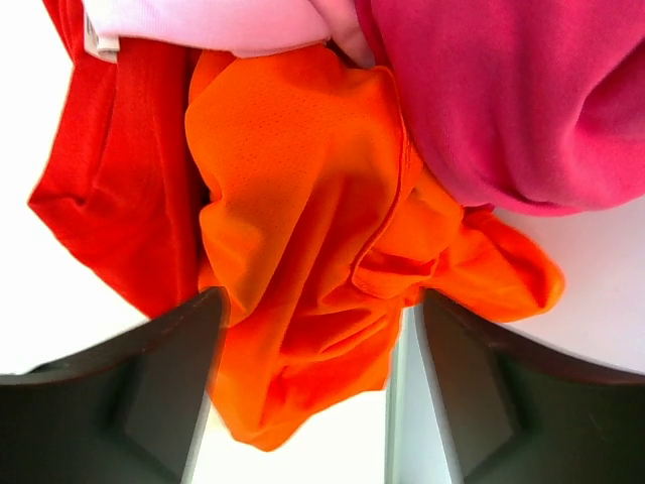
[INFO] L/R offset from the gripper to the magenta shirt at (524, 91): right: 6 centimetres
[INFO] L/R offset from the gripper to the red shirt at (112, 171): left: 8 centimetres
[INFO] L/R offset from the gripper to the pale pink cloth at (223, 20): left: 3 centimetres
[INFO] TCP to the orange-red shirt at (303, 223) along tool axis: 2 centimetres
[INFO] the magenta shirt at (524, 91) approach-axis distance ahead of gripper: 2 centimetres
